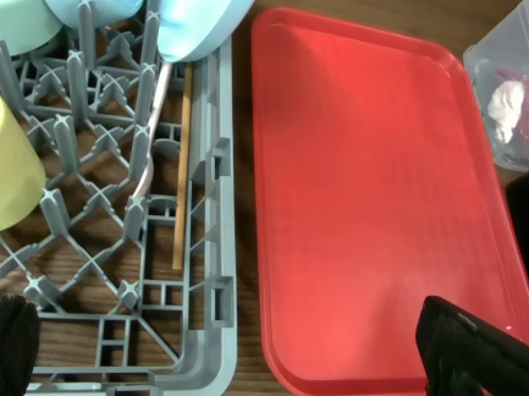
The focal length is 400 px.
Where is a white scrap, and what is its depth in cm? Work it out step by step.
Position in the image: (508, 97)
Edge pixels: (498, 138), (510, 81)
Size in pixels = sqrt((510 - 498)^2 + (138 - 81)^2) = 58 px
Physical size ≈ 7.5 cm
Depth = focal length * physical size / size in pixels = 400 * 7.5 / 58 = 51.7 cm
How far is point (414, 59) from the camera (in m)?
0.516
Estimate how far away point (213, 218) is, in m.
0.286
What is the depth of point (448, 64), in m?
0.522
